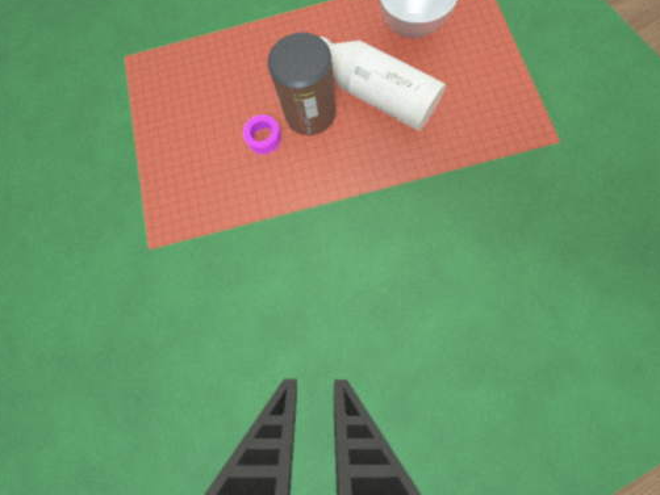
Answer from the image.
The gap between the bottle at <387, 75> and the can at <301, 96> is 0.01 m.
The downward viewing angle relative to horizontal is 78°.
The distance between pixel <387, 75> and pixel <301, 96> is 0.12 m.
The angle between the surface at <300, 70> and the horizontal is 0°.
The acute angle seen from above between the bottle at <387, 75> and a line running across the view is 34°.
